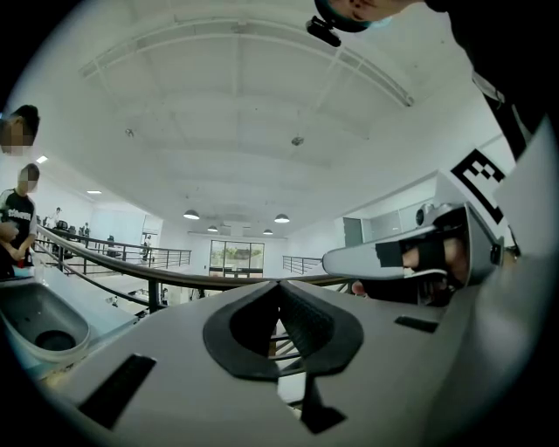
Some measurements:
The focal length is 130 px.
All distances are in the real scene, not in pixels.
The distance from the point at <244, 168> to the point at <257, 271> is 17.4ft.
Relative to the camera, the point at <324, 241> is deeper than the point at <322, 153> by 4.6ft.
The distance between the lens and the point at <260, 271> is 22.2ft.
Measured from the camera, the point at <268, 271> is 22.4ft away.
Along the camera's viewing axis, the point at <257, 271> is 22.2ft out.
